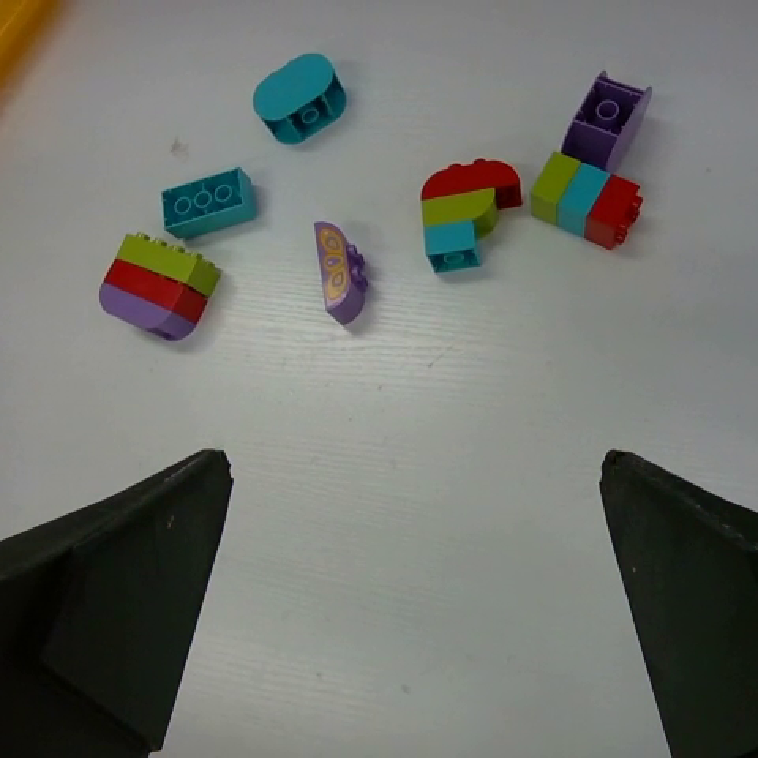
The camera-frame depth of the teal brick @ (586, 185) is 0.373 meters.
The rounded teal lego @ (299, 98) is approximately 0.059 meters in width.
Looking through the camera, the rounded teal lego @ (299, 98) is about 0.431 meters away.
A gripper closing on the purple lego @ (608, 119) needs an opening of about 0.036 meters.
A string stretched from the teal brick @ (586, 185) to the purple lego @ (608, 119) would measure 0.041 meters.
